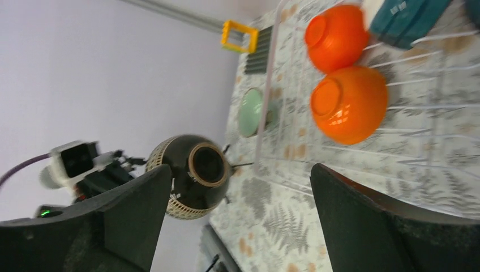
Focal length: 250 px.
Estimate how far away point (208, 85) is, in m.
0.868
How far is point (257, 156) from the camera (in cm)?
55.8
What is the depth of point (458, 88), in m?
0.271
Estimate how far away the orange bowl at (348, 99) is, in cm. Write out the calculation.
Physical size ≈ 10.7 cm
Edges: (322, 131), (380, 73)
Apparent size = √((380 − 322)² + (131 − 73)²) = 82 px
Depth = focal length × physical size / apparent size = 250 × 10.7 / 82 = 32.6 cm
